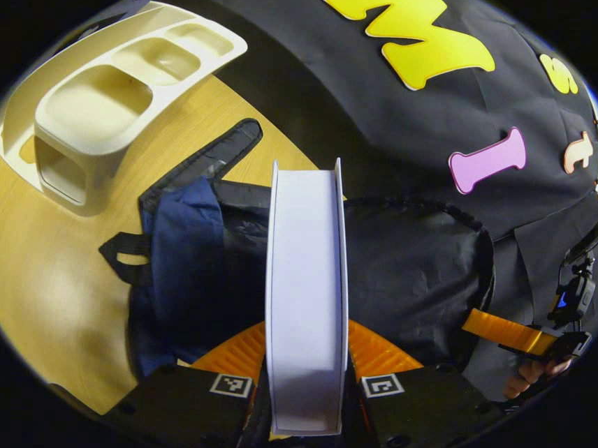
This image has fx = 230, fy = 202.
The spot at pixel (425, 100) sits 0.39 m from the camera.
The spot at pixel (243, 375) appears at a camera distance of 0.07 m.
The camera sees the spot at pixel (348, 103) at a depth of 0.44 m.
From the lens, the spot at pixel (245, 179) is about 0.39 m away.
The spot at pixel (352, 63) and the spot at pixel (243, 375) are 0.56 m apart.
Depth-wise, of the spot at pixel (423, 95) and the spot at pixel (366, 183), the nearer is the spot at pixel (423, 95).
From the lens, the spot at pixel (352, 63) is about 0.35 m away.
